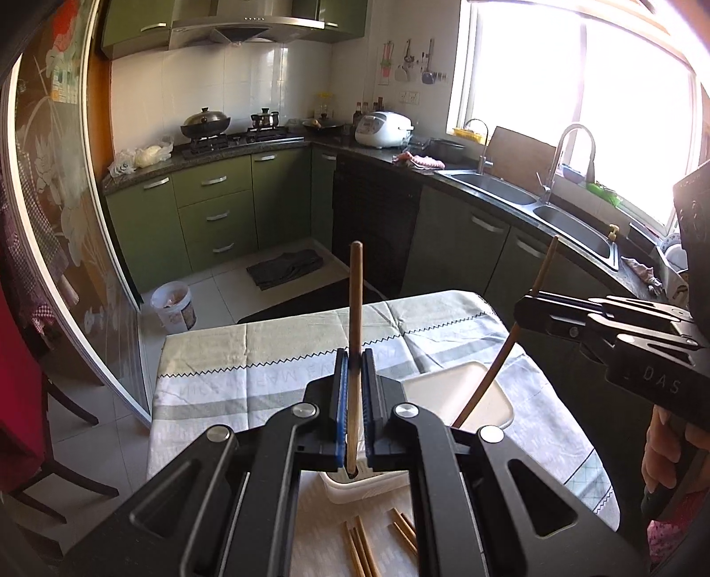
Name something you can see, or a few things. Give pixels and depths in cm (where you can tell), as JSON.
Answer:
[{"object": "wooden chopstick", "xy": [355, 311]}, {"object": "sink counter", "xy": [533, 200], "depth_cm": 97.6}, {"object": "white bucket", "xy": [173, 306], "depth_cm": 113.4}, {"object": "white tray", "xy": [457, 391], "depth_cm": 19.0}, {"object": "white holder", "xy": [364, 486], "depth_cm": 12.8}, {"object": "grey-white cloth", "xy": [249, 369], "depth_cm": 35.7}]

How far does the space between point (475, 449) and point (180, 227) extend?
165.6 centimetres

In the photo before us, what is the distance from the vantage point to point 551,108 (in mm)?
876

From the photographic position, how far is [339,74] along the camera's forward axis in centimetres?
167.1

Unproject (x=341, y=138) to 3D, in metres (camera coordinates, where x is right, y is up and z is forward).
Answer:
(-0.075, 0.956, 1.528)

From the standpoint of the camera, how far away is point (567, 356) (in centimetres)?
70.3

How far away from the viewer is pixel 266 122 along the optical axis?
148.3 centimetres

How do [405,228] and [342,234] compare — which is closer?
[405,228]

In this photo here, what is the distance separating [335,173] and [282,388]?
52.71 inches

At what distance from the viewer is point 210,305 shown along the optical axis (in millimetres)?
1451

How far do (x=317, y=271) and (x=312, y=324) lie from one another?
52.82 inches

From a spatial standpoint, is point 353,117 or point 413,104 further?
point 353,117

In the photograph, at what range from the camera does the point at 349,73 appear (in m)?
1.612

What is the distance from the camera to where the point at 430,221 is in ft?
3.456

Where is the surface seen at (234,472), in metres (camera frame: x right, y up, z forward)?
(-0.033, -0.051, 0.059)

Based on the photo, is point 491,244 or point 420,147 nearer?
point 491,244

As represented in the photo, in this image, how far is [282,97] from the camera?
1.666m

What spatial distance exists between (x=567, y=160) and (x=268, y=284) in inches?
72.45
